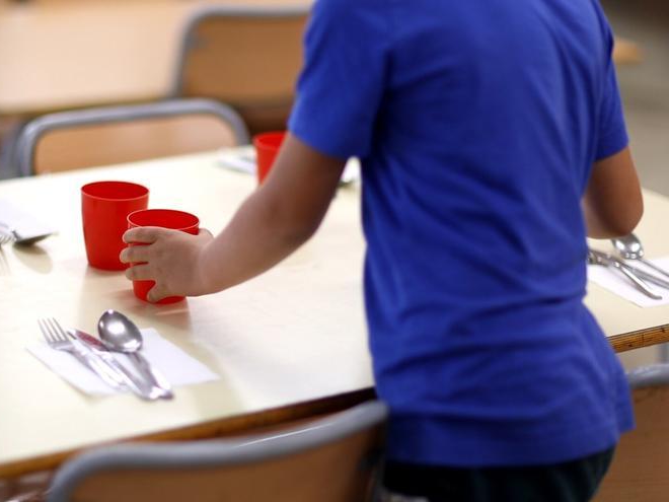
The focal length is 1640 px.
What's the depth to the red plastic cup at (163, 222) (m)? No need to be exact. Reply in plain English.
Roughly 1.8 meters.
Checking: how far is the fork at (77, 352) from my camera right now (m)? No need to be exact. Reply in plain English.
I'd say 1.6 meters.
Say how far the red plastic cup at (163, 222) is from the spoon at (131, 347). [m] No need to be exact. Reply in plain English.
It's about 0.2 meters.
I'd like to know the distance between the white paper napkin at (151, 352) and the point at (575, 123). [m] No need to be exact. Reply in plain English.
Approximately 0.5 meters.
Quick one: depth of the white paper napkin at (151, 352) (m)? No need to be exact. Reply in plain English.
The depth is 1.6 meters.
